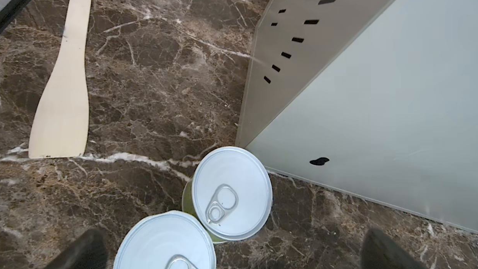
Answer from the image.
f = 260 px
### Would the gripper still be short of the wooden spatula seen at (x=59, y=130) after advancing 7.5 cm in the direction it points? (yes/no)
Yes.

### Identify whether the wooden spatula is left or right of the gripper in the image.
Left.

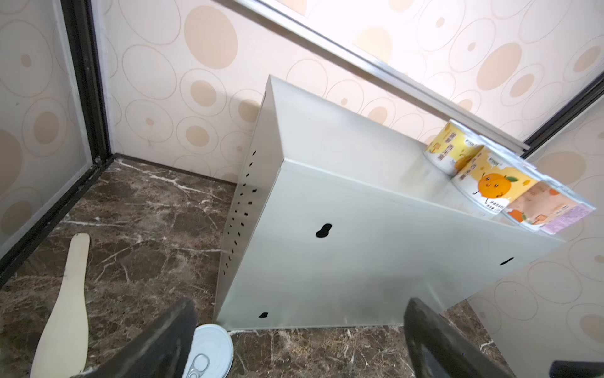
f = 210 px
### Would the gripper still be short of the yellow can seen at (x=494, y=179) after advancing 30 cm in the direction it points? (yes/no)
No.

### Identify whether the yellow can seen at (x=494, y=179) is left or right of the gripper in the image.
Right.

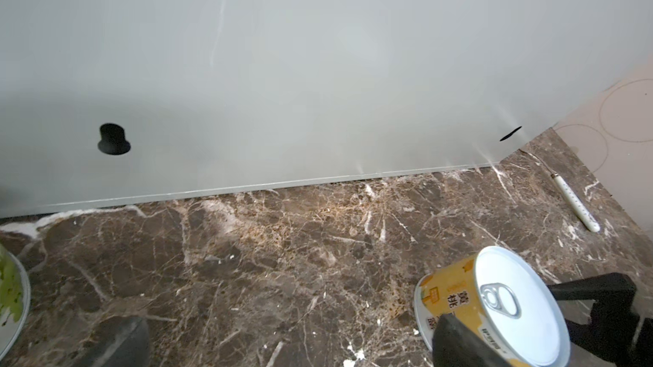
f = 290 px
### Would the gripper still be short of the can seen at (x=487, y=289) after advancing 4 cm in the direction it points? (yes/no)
Yes.

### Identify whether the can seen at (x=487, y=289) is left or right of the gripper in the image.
Right.

